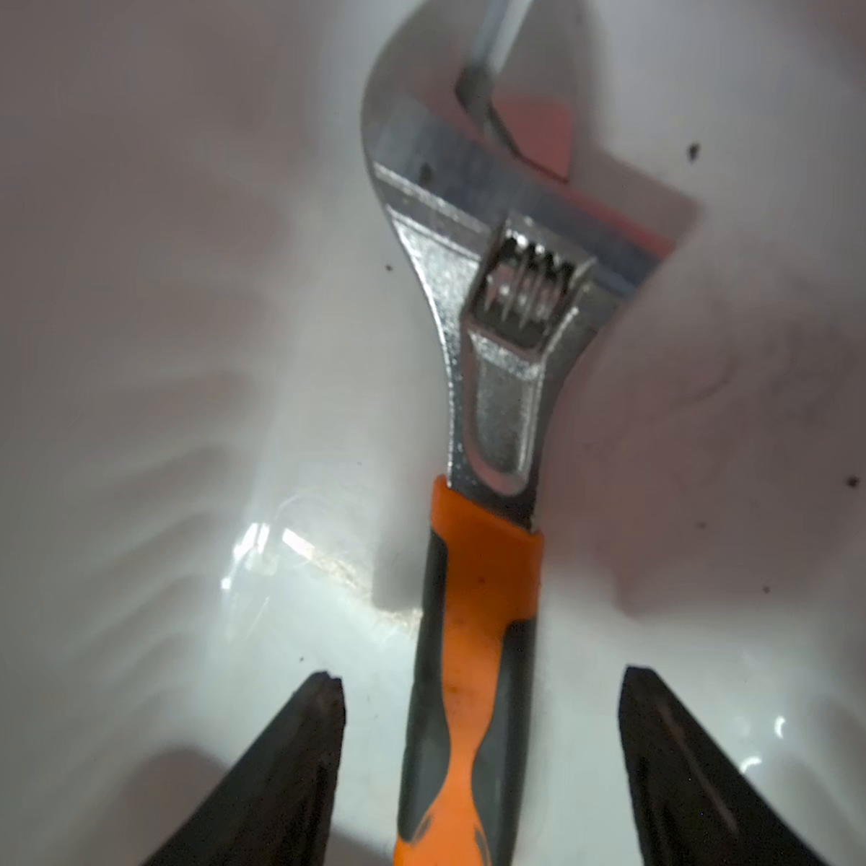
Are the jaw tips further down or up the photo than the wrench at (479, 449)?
Down.
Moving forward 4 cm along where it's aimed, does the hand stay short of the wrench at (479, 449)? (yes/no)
No.
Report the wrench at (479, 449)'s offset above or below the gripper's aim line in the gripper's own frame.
Up: 4.1 cm.
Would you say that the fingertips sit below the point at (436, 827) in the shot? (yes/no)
No.
